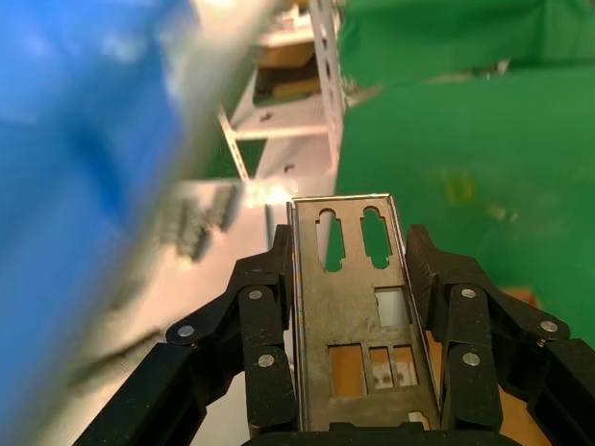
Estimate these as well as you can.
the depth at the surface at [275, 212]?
Roughly 0.696 m.
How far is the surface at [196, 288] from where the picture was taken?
The depth is 0.617 m.
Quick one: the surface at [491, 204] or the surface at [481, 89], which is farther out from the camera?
I'd go with the surface at [481, 89].
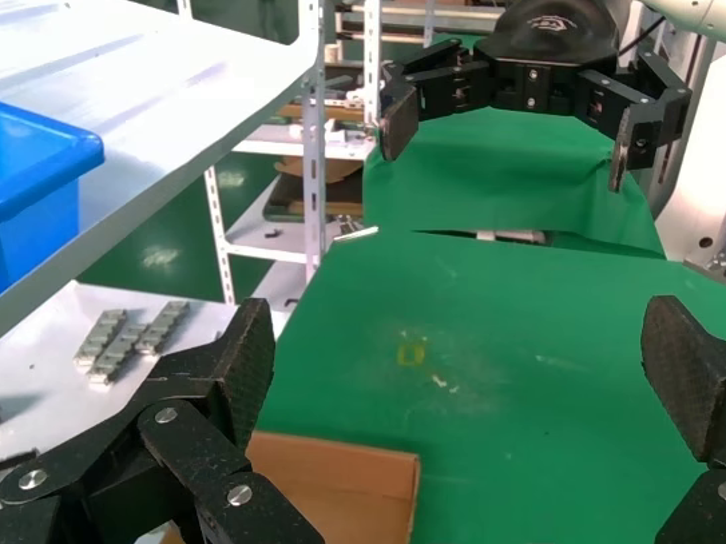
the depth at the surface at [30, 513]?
Roughly 0.092 m.
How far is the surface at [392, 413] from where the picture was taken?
The depth is 0.617 m.
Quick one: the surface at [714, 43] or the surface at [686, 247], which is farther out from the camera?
I'd go with the surface at [686, 247].
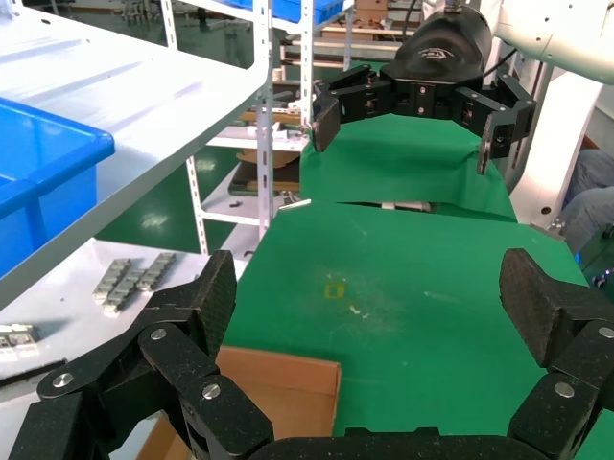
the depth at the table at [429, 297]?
Roughly 0.681 m.
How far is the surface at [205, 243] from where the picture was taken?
The depth is 1.996 m.
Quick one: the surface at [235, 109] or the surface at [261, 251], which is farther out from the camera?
I'd go with the surface at [261, 251].
